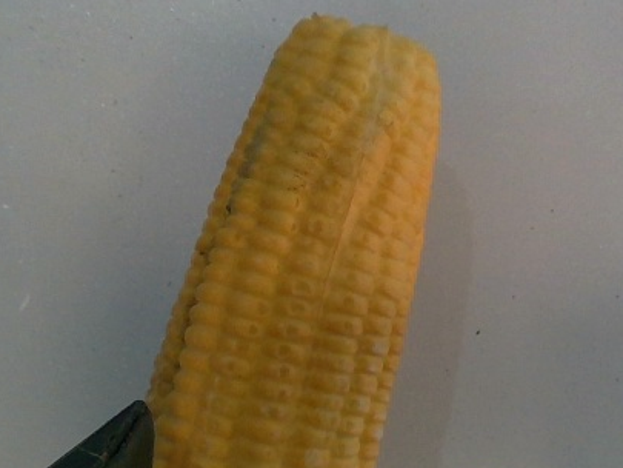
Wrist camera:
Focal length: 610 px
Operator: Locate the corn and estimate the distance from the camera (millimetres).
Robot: (x=300, y=361), 107 mm
